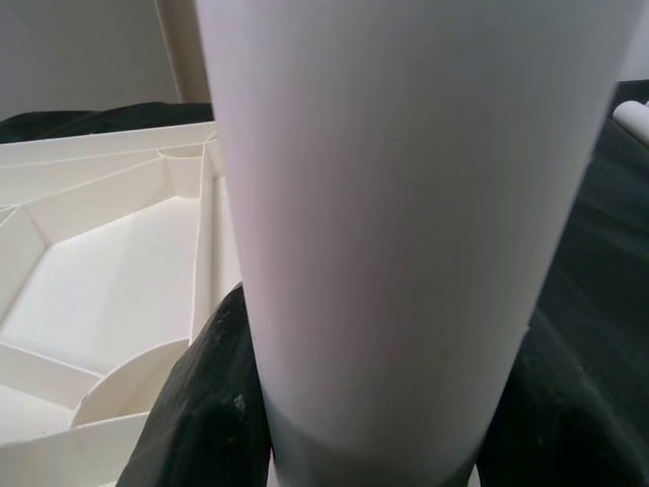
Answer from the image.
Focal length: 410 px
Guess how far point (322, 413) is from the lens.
5.6 cm
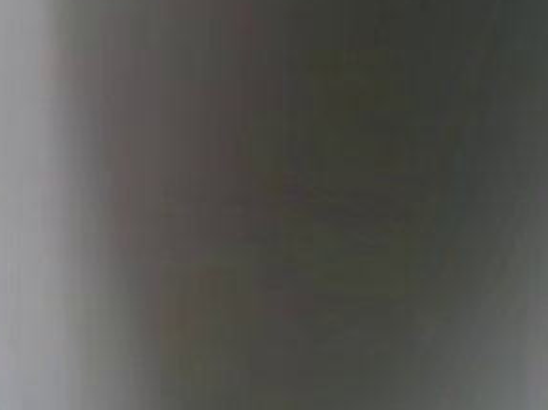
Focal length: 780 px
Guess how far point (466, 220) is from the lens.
5.3 cm
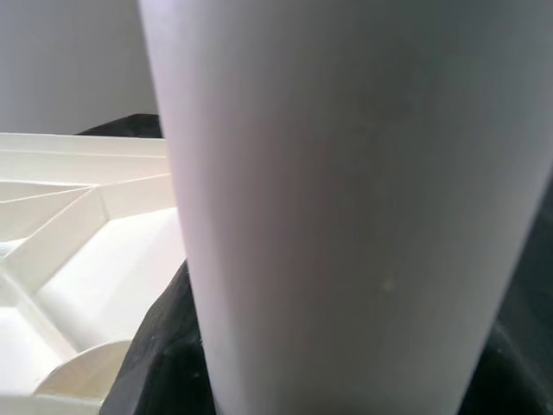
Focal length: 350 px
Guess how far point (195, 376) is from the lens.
6.1 cm
